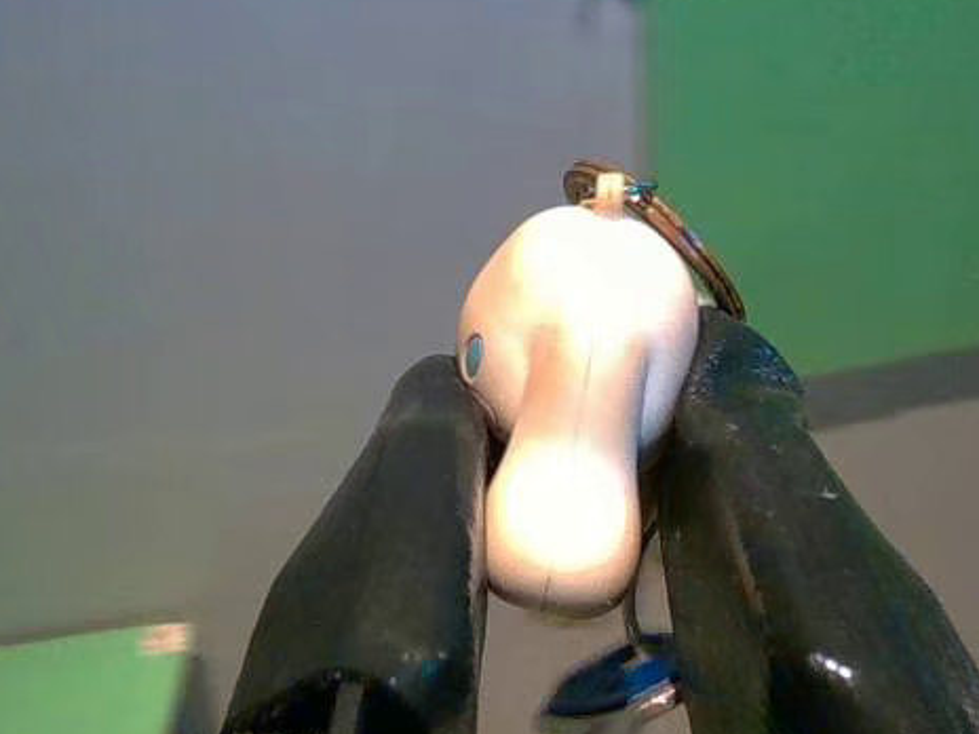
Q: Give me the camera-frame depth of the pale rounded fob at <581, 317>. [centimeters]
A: 7.9 centimeters
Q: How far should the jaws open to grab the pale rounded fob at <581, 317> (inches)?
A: 0.8 inches
